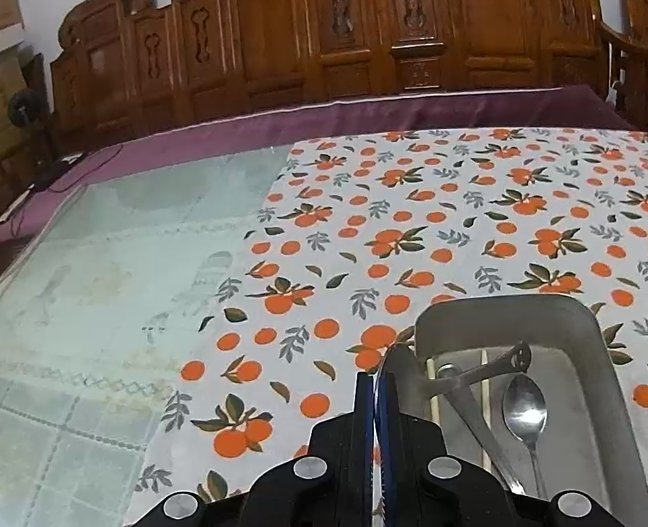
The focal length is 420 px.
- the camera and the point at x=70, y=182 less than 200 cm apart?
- yes
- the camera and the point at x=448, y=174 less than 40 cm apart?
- no
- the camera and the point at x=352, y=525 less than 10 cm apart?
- yes
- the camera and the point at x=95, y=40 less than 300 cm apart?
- yes
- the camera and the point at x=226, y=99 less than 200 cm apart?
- yes
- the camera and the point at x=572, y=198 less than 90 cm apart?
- yes
